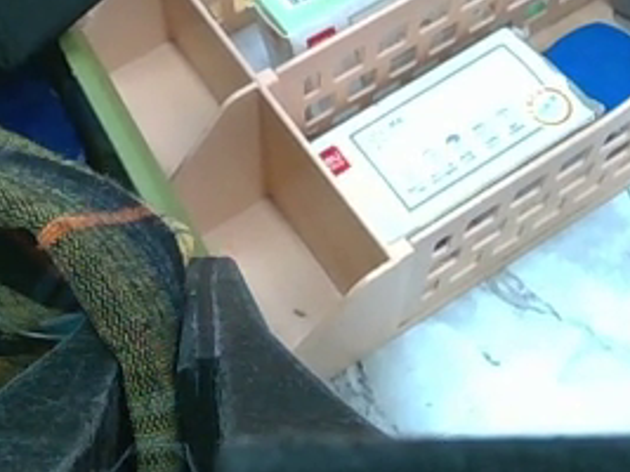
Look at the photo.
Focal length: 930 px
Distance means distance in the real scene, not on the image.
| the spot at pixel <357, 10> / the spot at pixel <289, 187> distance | 0.075 meters |
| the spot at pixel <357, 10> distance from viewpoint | 0.363 meters |
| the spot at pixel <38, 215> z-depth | 0.102 meters |
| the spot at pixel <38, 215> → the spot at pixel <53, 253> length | 0.005 meters |
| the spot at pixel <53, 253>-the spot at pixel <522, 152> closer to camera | the spot at pixel <53, 253> |
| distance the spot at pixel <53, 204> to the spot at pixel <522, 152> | 0.292 meters |
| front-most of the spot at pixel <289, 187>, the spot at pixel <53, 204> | the spot at pixel <53, 204> |
